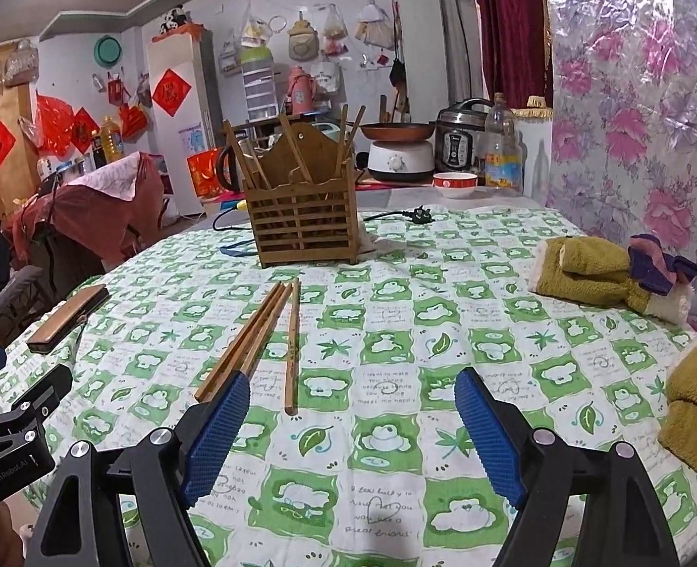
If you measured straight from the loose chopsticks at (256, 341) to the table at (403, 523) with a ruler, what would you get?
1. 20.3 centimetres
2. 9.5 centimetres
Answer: 1.
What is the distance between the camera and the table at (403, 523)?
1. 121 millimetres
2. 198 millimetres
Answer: 1.
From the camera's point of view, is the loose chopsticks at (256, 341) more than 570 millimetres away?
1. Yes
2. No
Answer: 2.
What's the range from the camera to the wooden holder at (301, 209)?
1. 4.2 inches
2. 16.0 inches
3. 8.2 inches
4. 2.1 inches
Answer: 2.
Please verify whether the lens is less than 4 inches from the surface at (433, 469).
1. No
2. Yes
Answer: 1.
